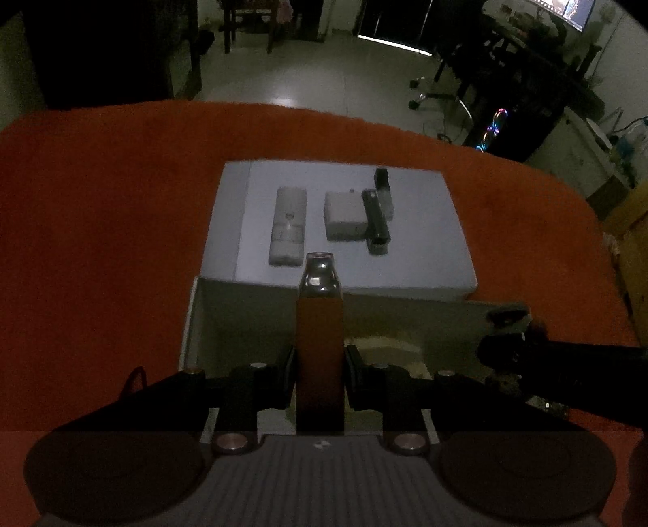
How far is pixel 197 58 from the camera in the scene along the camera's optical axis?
1150mm

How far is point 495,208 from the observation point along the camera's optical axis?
539mm

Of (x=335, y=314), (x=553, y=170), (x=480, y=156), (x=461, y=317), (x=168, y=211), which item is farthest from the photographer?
(x=553, y=170)

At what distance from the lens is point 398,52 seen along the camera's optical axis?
207.4 cm

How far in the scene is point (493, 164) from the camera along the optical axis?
60.5 centimetres

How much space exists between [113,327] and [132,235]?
0.143 meters

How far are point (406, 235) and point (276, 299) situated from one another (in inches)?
10.26

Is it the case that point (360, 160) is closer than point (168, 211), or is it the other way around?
point (168, 211)

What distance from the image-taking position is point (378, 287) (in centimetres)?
40.0

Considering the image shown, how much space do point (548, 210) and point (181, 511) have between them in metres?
0.825

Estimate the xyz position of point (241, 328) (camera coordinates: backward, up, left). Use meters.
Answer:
(-0.324, -0.054, 0.090)

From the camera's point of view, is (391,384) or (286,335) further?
(286,335)

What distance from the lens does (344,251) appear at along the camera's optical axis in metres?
0.419

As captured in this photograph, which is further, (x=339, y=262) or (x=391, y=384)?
(x=339, y=262)

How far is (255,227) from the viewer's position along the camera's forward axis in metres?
0.417

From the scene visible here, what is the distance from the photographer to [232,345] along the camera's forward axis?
336 millimetres

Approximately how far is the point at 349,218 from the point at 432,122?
57.81 inches

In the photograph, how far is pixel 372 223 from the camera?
418mm

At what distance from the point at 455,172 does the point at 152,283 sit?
592 millimetres

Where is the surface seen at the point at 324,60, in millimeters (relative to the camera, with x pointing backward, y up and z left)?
(-1726, 1553, -17)

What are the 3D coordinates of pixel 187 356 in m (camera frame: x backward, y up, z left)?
(-0.205, -0.058, 0.101)

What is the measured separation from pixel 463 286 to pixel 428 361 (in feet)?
0.412

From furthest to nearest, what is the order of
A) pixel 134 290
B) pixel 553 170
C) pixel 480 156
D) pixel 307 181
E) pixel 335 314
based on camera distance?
pixel 553 170 → pixel 480 156 → pixel 307 181 → pixel 134 290 → pixel 335 314
